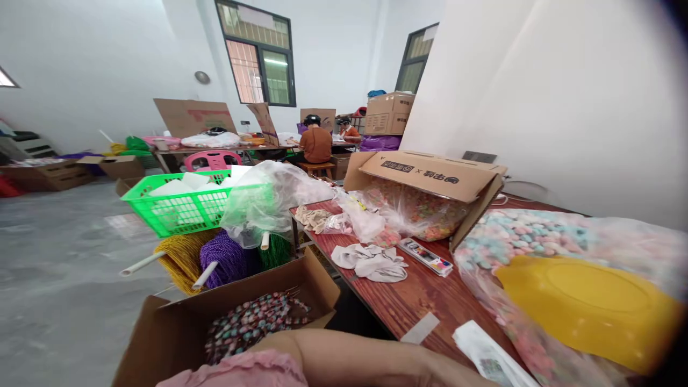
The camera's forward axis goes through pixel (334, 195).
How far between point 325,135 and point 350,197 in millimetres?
1620

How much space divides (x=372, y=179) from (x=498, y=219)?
48.8 centimetres

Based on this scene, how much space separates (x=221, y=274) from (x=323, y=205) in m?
0.629

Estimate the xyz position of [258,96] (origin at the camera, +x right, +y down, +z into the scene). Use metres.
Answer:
(-1.544, -2.666, 3.421)

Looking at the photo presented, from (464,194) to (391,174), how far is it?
22.6cm

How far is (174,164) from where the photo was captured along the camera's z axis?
3.209m

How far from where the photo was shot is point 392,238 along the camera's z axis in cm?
54.4

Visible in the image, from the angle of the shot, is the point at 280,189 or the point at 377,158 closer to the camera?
the point at 377,158

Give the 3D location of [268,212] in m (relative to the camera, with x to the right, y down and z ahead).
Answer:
(-0.364, 0.123, 0.936)

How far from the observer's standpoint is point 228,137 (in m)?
2.019

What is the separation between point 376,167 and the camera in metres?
0.647

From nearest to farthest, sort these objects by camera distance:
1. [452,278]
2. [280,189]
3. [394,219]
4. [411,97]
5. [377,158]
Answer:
[452,278], [394,219], [377,158], [280,189], [411,97]

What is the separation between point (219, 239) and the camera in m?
0.801

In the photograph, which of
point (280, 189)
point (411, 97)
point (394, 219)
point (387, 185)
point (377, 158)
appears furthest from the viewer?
point (411, 97)

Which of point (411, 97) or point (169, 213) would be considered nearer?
point (169, 213)

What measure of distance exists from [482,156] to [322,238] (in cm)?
124.4

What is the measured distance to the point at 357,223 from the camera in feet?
1.697

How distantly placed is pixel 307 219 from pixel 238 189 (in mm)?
421

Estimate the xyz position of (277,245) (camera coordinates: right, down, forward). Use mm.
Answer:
(-311, 365, 923)

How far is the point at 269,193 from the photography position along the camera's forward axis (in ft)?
2.931

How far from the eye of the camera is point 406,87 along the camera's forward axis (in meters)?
3.652

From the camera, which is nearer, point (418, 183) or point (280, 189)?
point (418, 183)

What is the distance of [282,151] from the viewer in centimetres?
305.0
